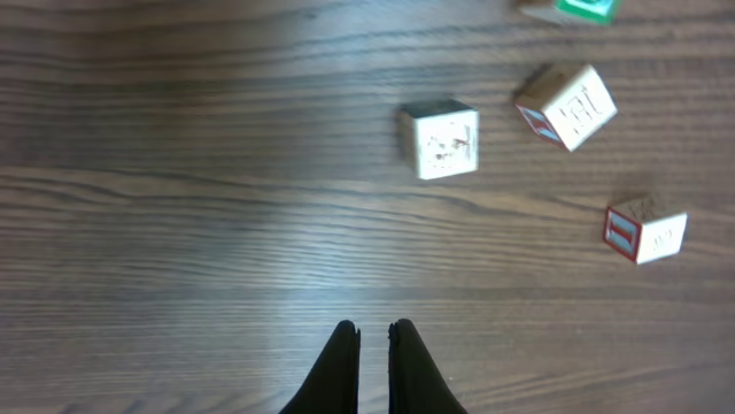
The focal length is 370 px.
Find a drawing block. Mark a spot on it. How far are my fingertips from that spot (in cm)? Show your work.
Where the fingertips would meet: at (365, 339), depth: about 9.5 cm
Drawing block: at (565, 104), depth: about 18.0 cm
Ahead = object depth - fingertip depth = 18.0 - 9.5 = 8.5 cm
Right of the fingertips: about 9.6 cm
Down from the fingertips: about -8.4 cm
Total distance = sqrt(ahead^2 + right^2 + down^2) = sqrt(8.5^2 + 9.6^2 + (-8.4)^2) = 15.3 cm
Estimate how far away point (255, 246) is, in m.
0.21
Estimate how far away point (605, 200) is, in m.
0.25
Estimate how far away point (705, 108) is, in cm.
23.3
